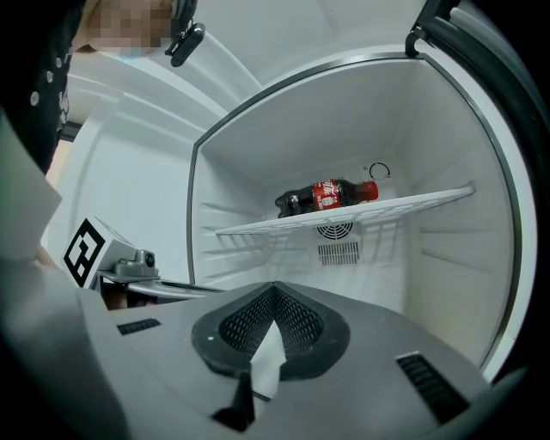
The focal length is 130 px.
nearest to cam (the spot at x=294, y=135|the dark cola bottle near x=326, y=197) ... dark cola bottle near x=326, y=197
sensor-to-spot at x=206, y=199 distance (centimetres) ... 20.6
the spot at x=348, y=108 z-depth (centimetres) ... 13.8
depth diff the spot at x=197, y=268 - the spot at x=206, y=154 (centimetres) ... -3.8
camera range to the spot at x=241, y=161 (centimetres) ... 25.2
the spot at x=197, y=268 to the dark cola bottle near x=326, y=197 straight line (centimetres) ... 21.8
